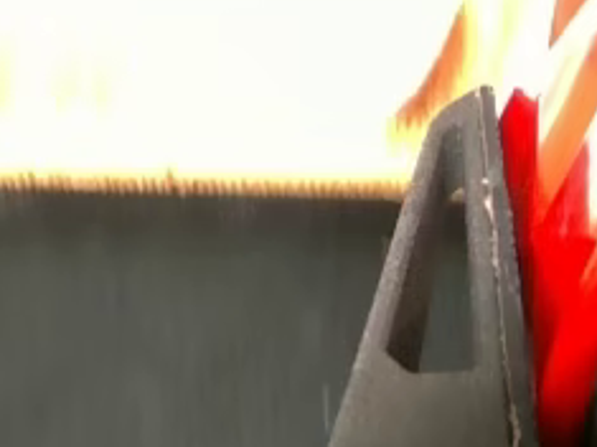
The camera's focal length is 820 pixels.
- range to the spot at (356,62): 0.260 m
- range to the spot at (148,97): 0.273 m
- range to the spot at (283,267): 0.280 m
- range to the spot at (85,100): 0.275 m
- range to the spot at (57,333): 0.279 m
- range to the spot at (257,417): 0.279 m
- the spot at (120,184) distance to camera: 0.279 m
- measured distance the spot at (85,100) to the spot at (120,184): 0.029 m
